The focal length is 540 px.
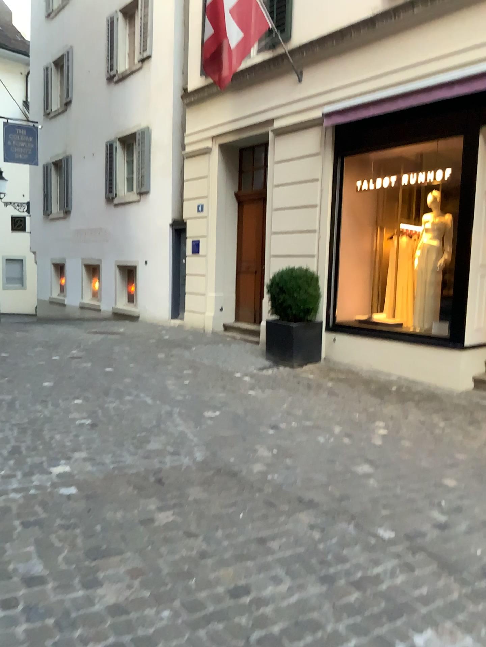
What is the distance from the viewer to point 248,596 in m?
2.13

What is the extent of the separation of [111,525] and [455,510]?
1973 mm

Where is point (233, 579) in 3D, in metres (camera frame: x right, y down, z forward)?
(-0.04, 1.09, 2.24)

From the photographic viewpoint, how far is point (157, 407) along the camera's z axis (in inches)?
186

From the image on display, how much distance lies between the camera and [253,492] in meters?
3.12

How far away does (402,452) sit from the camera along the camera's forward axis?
415 cm

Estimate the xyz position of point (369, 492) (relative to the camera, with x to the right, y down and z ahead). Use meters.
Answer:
(0.79, 1.09, 3.32)

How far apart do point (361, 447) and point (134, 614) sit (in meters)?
2.57

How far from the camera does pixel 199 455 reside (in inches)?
145

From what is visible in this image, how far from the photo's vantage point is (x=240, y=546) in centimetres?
251

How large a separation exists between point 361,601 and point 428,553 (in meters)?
0.62

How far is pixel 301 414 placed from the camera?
16.0 feet

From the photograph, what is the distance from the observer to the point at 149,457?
11.6ft

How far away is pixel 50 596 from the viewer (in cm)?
201

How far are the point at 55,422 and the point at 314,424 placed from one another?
2091mm

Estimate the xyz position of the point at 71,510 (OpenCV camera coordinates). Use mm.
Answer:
(-850, 966, 2682)
